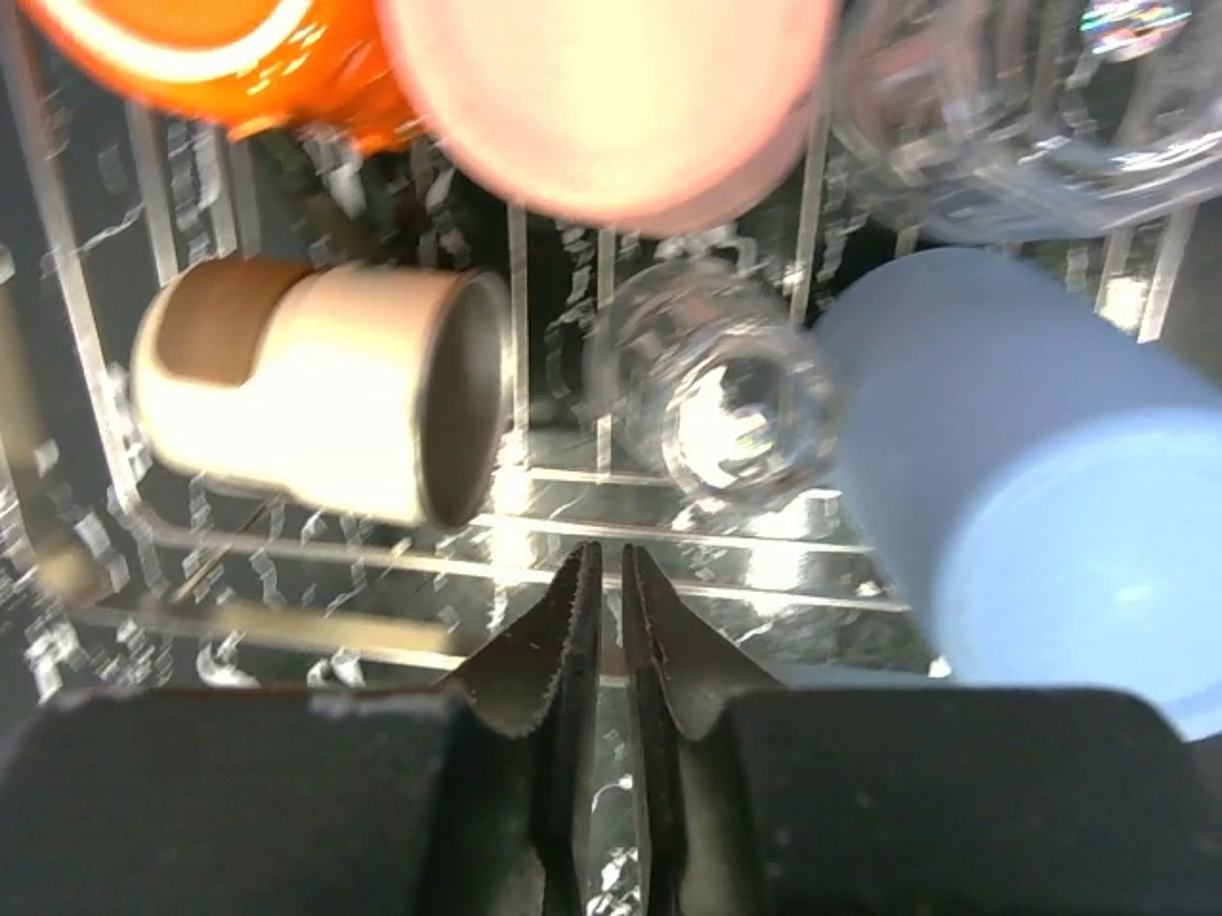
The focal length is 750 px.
### Which of the light blue cup at (1028, 476) or the beige cup at (340, 390) could a straight wire from the camera reach only using the longer length?
A: the light blue cup B: the beige cup
B

### Which way, left or right in the image, would the orange mug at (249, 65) be shoved if the light blue cup at (1028, 476) were pushed straight into it?
A: right B: left
B

### Reading the photo left to right like a line of English text, do you come to the orange mug before or after the photo's centre?
A: before B: after
A

### If the light blue cup at (1028, 476) got shoved away from the beige cup at (340, 390), would it move to the right from the camera's view?
A: yes B: no
A

### With the camera held level facing south, which way from centre lies the beige cup at (340, 390), east or west?
A: east B: west
A

